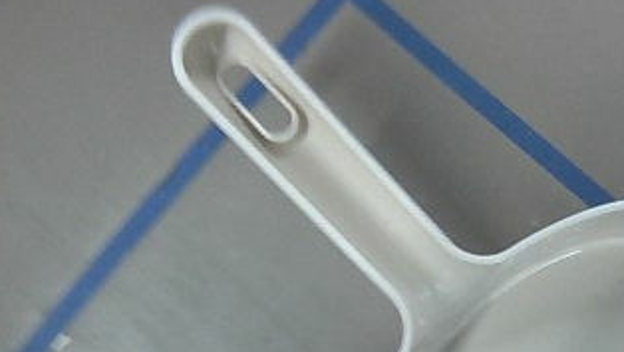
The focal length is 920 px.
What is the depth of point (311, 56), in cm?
38.9
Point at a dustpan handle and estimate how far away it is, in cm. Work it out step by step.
Pixel: (309, 154)
Opposite edges: (183, 21), (448, 298)
Size in pixels = √((448 − 183)² + (298 − 21)²) = 383 px
Physical size ≈ 16.1 cm
Depth = focal length × physical size ÷ size in pixels = 920 × 16.1 ÷ 383 = 38.7 cm
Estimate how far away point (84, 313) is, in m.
0.384
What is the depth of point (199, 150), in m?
0.388
